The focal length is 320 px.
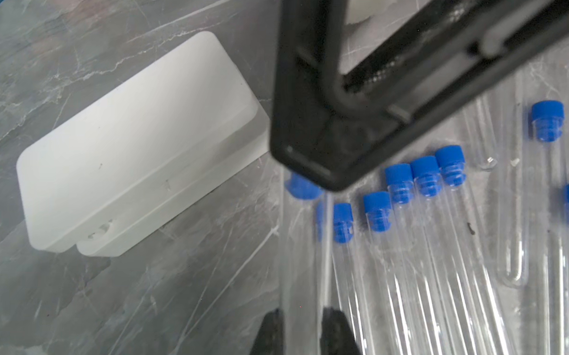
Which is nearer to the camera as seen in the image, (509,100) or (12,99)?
(509,100)

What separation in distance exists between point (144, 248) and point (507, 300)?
0.725ft

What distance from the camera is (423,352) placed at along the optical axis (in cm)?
16.7

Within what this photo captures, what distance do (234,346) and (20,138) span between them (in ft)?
0.810

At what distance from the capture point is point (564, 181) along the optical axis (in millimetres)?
167

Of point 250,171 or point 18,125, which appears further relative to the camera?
point 18,125

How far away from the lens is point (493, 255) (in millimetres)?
169

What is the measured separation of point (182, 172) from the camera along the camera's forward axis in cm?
20.5

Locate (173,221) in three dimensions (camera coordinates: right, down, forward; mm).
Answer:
(-75, 27, 227)

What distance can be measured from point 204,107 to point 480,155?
0.167 metres

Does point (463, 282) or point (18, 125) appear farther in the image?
point (18, 125)

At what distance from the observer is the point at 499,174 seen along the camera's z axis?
0.177m

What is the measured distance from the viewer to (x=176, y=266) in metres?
0.218

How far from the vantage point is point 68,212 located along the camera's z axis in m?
0.183

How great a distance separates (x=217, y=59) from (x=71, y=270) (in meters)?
0.171

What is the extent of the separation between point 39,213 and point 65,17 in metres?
0.229

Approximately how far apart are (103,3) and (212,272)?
0.890ft

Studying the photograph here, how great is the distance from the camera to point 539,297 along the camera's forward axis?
158mm

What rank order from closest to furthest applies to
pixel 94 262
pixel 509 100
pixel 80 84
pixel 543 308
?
1. pixel 543 308
2. pixel 509 100
3. pixel 94 262
4. pixel 80 84

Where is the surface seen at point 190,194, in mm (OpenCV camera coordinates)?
(-60, 9, 214)

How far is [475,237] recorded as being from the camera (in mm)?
173

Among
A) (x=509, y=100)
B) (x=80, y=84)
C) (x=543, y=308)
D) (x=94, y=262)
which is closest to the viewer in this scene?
(x=543, y=308)

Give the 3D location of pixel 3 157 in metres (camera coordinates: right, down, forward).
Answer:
(-0.233, -0.018, 0.286)
